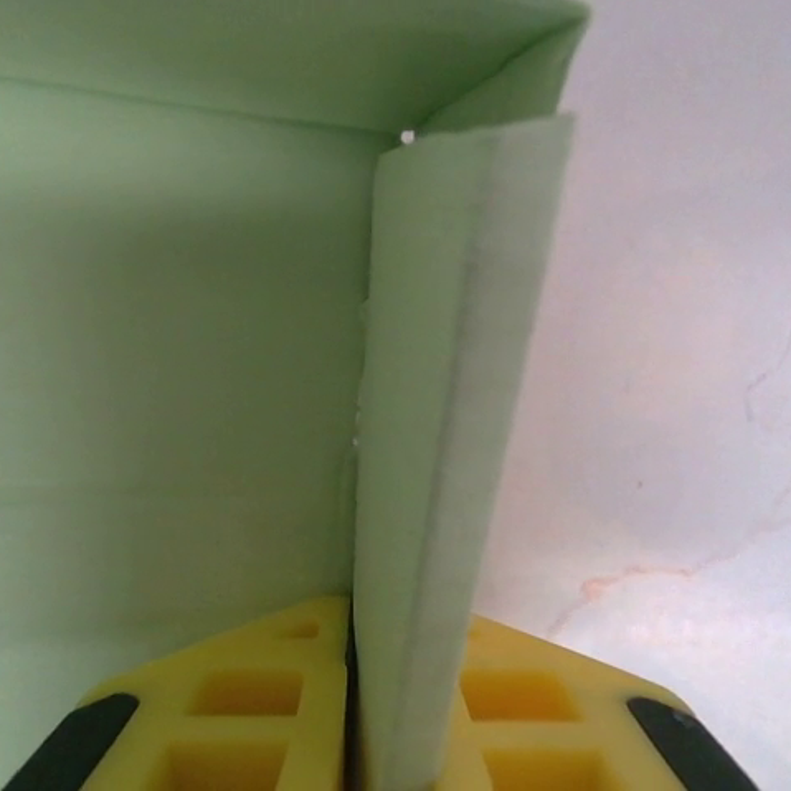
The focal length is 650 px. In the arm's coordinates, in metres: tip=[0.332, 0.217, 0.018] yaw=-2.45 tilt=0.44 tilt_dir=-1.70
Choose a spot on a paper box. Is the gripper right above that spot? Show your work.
Paper box: pixel (152, 238)
Spot straight below the gripper: (362, 598)
Error right in the image ~ -0.029 m
Error up in the image ~ 0.055 m
Image right, in the arm's axes = (cos(yaw), sin(yaw)) = (cos(-2.45), sin(-2.45)) = (-0.770, -0.638)
Image up, in the arm's axes = (-sin(yaw), cos(yaw)) = (0.638, -0.770)
Move = error right * image right + error up * image up = -0.029 * (-0.770, -0.638) + 0.055 * (0.638, -0.770) = (0.057, -0.024) m
Goal = tip + move = (0.332, 0.217) + (0.057, -0.024) = (0.389, 0.193) m
Distance to move = sqrt(0.057**2 + (-0.024)**2) = 0.062 m
Lined up (within 0.02 m)? 0.062 >= 0.02, so no
